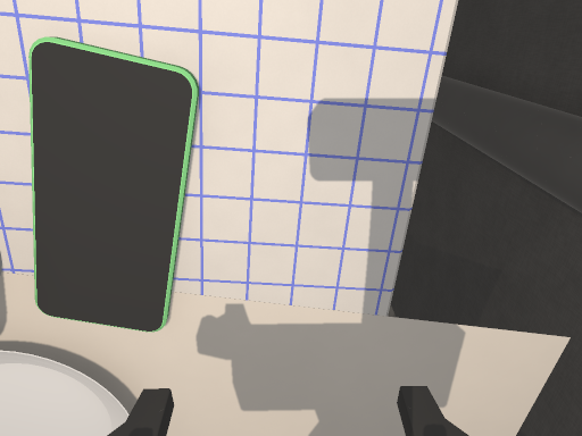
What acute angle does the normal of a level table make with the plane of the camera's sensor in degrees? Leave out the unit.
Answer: 65
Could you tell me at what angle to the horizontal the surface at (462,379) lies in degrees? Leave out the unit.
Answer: 0
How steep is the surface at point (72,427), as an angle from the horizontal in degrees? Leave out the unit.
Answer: 0
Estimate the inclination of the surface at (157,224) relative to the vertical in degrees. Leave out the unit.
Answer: 90
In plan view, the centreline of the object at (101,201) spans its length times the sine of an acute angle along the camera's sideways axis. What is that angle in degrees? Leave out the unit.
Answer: 17
